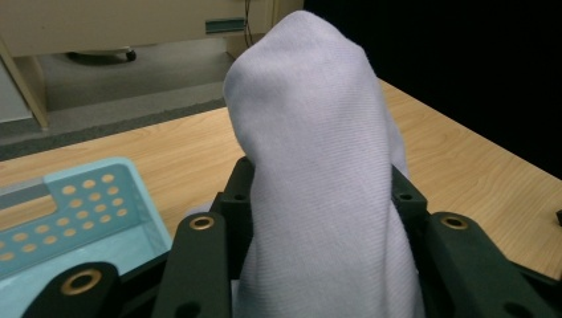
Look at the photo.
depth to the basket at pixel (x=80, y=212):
26.0 centimeters
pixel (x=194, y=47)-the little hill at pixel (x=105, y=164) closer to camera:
little hill not visible
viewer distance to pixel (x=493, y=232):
35.0 centimeters
